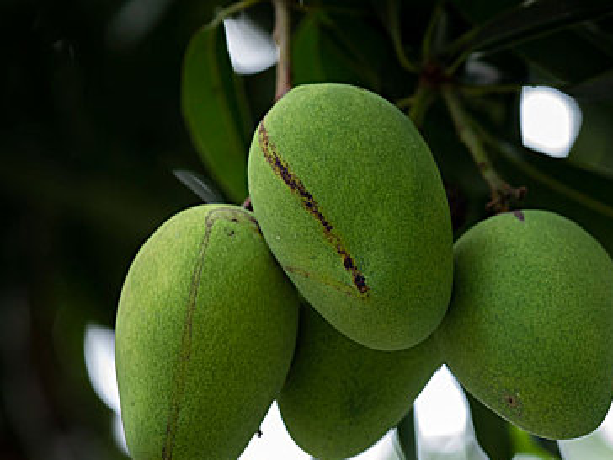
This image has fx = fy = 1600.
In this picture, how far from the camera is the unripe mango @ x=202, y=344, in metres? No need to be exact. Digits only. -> 0.52
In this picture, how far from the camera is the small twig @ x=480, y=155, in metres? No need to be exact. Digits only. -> 0.63
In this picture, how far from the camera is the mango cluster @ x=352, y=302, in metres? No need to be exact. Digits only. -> 0.53
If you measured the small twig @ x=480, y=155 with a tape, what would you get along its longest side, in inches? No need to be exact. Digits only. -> 2
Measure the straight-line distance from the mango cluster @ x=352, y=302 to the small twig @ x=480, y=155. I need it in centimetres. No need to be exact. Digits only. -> 12
